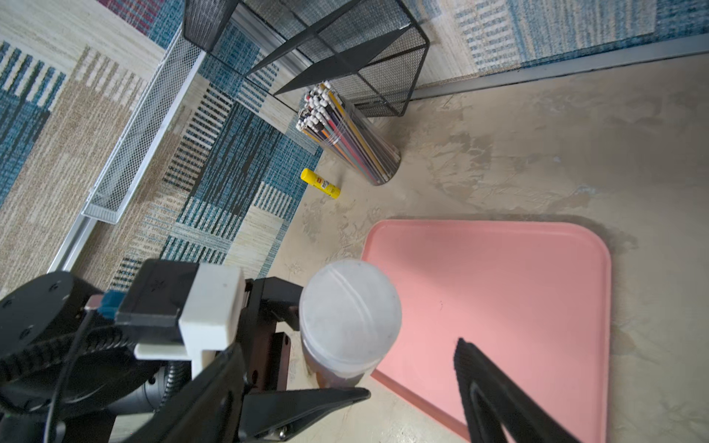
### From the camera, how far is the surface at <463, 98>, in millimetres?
424 mm, roughly.

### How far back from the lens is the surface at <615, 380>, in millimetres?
It's roughly 205 mm from the lens.

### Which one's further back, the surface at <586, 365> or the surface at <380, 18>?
It would be the surface at <380, 18>.

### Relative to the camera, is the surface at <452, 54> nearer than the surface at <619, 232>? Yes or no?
No

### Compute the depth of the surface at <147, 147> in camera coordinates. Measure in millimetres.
It's about 521 mm away.

